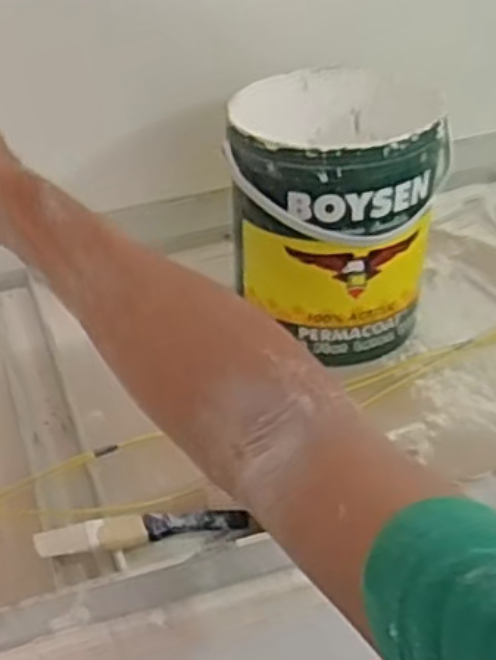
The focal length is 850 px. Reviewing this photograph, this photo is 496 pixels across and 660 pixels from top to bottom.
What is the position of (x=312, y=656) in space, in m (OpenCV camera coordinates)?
(0.035, 0.176, 0.448)

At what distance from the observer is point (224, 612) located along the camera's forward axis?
46.8 cm

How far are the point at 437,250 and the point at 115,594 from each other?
54.4 cm

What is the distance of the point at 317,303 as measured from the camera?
0.713 metres

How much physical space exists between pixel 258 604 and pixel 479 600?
21.0 centimetres

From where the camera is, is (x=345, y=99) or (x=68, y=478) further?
(x=345, y=99)

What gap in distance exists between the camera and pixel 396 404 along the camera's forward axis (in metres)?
0.705

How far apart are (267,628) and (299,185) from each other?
1.088 feet

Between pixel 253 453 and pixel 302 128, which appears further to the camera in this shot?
pixel 302 128

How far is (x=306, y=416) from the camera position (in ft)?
1.309

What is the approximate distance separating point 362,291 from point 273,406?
31.3 cm

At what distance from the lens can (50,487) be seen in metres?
0.617

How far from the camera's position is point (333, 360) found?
0.738 metres

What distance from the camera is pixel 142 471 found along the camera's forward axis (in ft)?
2.107

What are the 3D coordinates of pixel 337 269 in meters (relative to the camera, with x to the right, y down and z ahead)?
(0.069, -0.046, 0.694)

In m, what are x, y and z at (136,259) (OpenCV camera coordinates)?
(-0.064, -0.039, 0.482)

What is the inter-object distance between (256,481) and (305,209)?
0.311 m

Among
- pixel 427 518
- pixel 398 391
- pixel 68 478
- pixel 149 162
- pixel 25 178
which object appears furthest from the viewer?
pixel 149 162

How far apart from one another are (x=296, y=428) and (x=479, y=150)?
0.778m

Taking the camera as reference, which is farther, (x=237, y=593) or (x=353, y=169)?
(x=353, y=169)

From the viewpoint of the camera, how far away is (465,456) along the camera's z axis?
2.143 feet

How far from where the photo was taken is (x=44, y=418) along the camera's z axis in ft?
2.274

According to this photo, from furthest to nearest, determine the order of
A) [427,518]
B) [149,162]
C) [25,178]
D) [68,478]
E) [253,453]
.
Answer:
[149,162] > [68,478] > [25,178] > [253,453] > [427,518]
